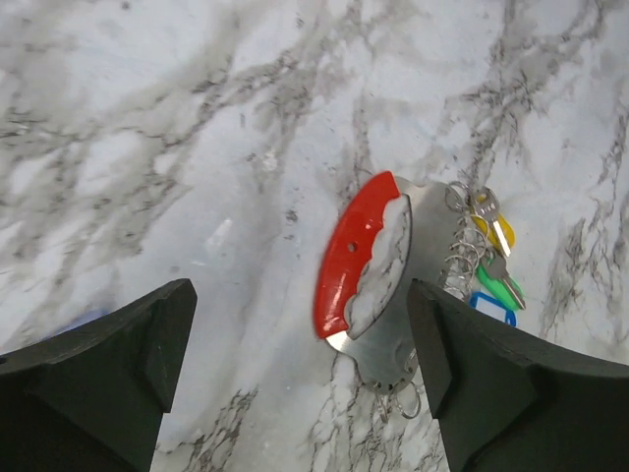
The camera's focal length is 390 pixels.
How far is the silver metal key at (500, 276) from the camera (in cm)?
30.3
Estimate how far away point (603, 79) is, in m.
0.36
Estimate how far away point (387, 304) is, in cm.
25.4
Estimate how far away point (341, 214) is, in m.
0.25
